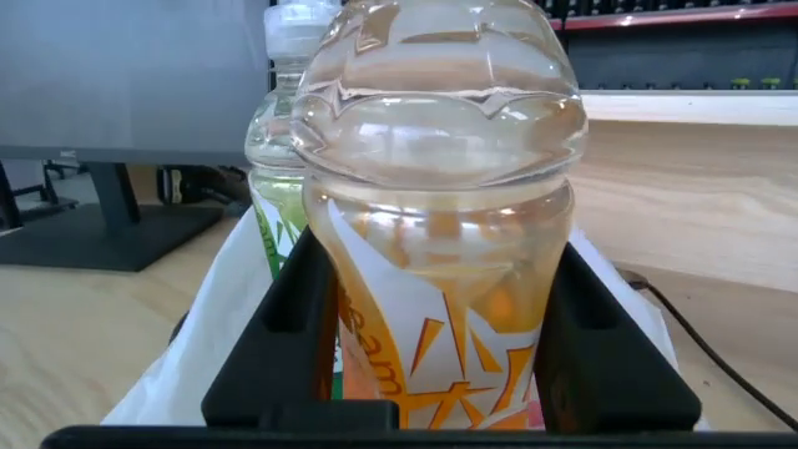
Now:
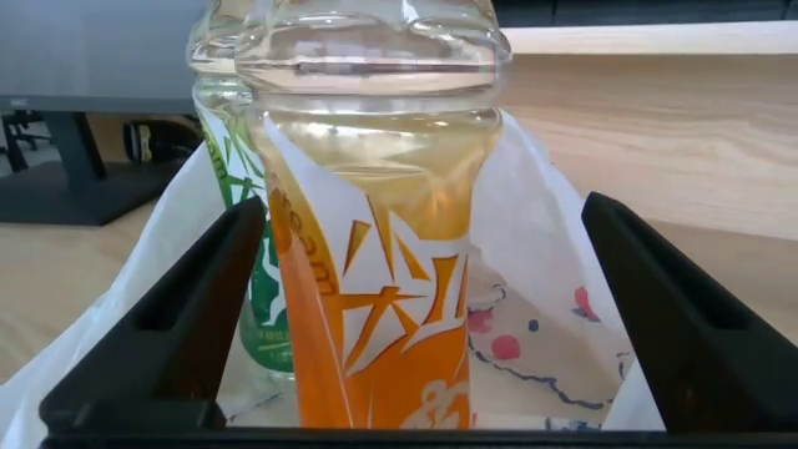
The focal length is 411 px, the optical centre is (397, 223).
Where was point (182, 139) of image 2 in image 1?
[210, 181]
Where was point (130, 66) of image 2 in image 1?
[170, 122]
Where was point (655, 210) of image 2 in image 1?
[678, 262]
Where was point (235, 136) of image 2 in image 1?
[287, 221]
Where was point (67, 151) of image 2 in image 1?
[107, 199]
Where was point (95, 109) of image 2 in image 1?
[136, 160]
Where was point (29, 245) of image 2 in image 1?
[70, 291]
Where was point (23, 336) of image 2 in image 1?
[67, 388]
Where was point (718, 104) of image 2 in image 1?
[739, 161]
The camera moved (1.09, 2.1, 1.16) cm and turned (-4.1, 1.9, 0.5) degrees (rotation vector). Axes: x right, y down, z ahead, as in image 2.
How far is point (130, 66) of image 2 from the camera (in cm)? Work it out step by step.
Match in image 1: (170, 122)
Lens distortion: small
Without the rotation = (170, 122) rotated by (4.1, -1.9, -0.5) degrees = (146, 90)
Shift in y = 90 - 66 = 24 px
Pixels from centre = 90 - 223 = -133 px
Depth = (focal length * move down - pixels from centre * move ahead) / shift = (411 * 2.1 - (-133) * 1.16) / 24 = (863.1 - (-154.28)) / 24 = 1017.38 / 24 = 42.4 cm
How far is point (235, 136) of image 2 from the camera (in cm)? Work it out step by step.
Match in image 1: (287, 221)
Lens distortion: small
Without the rotation = (287, 221) rotated by (4.1, -1.9, -0.5) degrees = (272, 192)
Shift in y = 192 - 136 = 56 px
Pixels from centre = 192 - 223 = -31 px
Depth = (focal length * move down - pixels from centre * move ahead) / shift = (411 * 2.1 - (-31) * 1.16) / 56 = (863.1 - (-35.96)) / 56 = 899.06 / 56 = 16.1 cm
